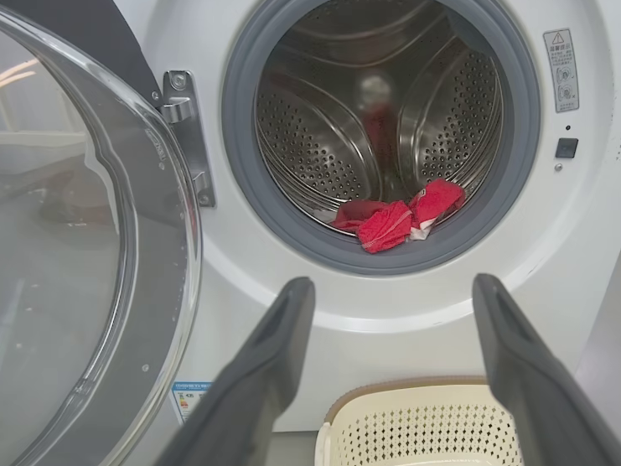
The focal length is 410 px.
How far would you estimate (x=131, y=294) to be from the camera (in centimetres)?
34.9

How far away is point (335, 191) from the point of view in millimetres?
857

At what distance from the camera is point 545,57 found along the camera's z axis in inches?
14.22

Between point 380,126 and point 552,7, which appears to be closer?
point 552,7

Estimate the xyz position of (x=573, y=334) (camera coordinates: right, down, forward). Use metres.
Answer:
(0.357, 0.142, 0.503)

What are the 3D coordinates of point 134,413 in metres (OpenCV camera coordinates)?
(-0.115, 0.121, 0.301)

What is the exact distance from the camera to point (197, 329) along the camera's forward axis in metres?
0.55

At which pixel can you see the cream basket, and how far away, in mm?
(426, 465), 588 mm

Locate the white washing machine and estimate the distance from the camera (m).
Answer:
[609,54], 0.337 m

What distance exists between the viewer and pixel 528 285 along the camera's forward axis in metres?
0.47

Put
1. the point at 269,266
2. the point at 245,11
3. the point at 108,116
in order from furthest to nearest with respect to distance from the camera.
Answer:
the point at 269,266
the point at 245,11
the point at 108,116

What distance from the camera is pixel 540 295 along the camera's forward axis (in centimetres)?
47.6

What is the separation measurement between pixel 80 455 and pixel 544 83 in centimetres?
48.6

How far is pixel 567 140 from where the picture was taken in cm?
39.7

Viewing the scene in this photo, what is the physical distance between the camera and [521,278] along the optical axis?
469mm

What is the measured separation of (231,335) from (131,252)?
24.0 centimetres

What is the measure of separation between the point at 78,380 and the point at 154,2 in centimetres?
30.9

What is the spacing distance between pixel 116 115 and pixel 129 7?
164mm

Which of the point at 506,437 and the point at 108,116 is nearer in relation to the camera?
the point at 108,116
